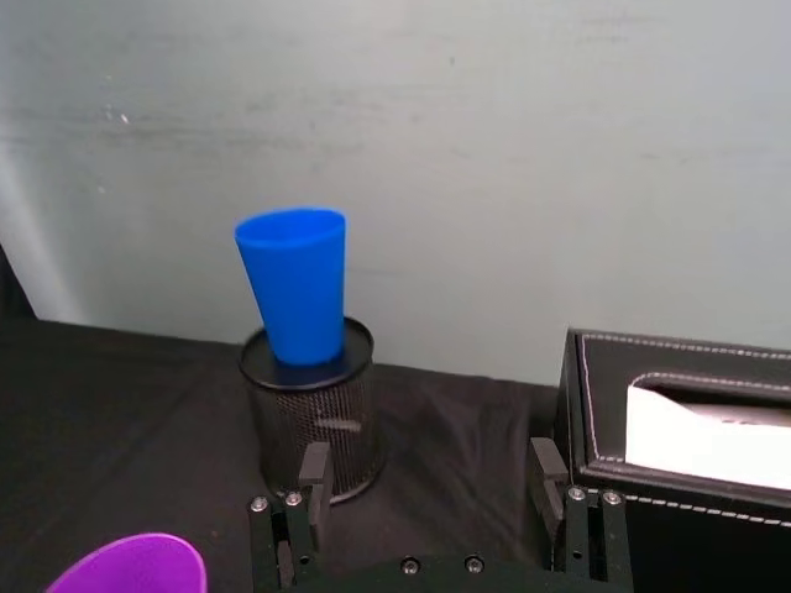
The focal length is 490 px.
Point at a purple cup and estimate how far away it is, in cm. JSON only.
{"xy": [152, 562], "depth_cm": 21.4}
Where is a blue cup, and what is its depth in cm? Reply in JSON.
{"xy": [292, 250], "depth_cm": 25.0}
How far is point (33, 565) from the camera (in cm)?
28.8
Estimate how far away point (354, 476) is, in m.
0.318
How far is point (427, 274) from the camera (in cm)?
73.8
